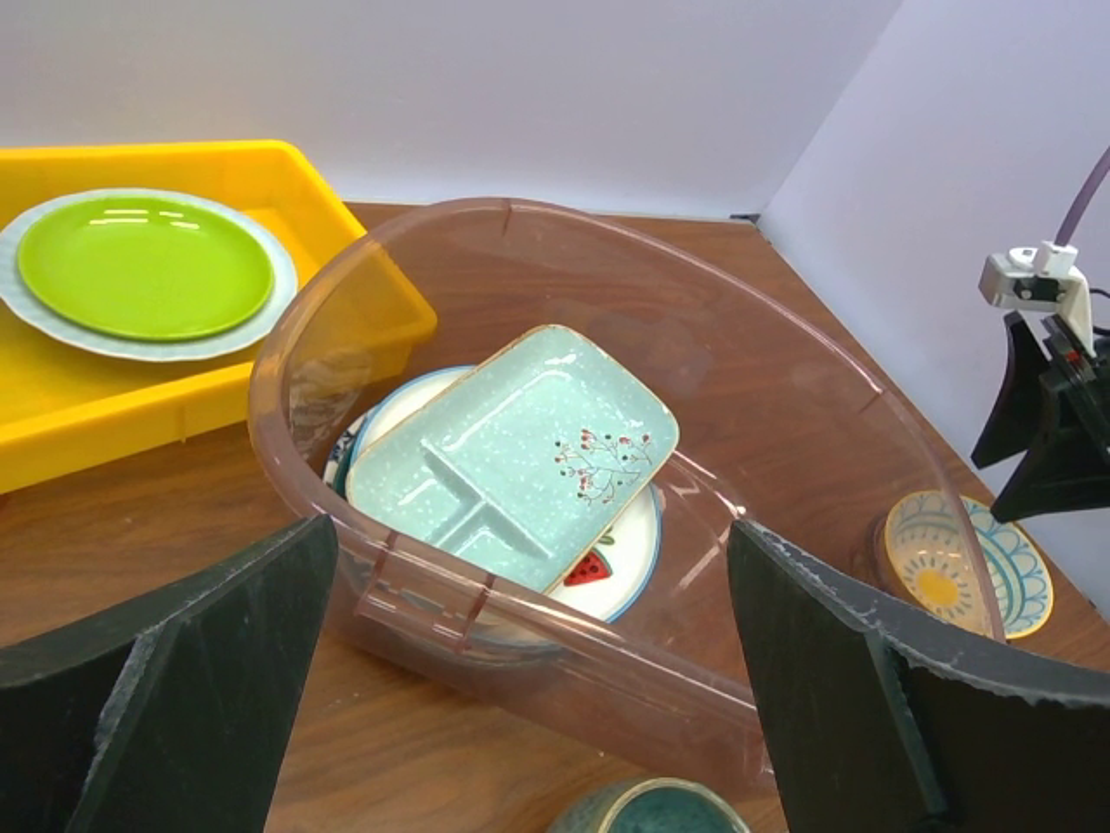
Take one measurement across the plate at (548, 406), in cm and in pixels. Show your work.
Real size: about 13.7 cm
Opposite edges: (440, 394), (603, 535)
Size in the image = sqrt((603 - 440)^2 + (535 - 394)^2) = 216 px
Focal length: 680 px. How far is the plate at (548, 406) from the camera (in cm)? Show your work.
Distance = focal length * real size / size in the image = 680 * 13.7 / 216 = 43.1 cm
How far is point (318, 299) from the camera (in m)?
0.335
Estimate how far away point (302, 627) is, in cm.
12.9
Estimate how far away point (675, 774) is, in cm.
39.7
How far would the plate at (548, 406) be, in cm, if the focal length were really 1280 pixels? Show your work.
Distance = focal length * real size / size in the image = 1280 * 13.7 / 216 = 81.2 cm
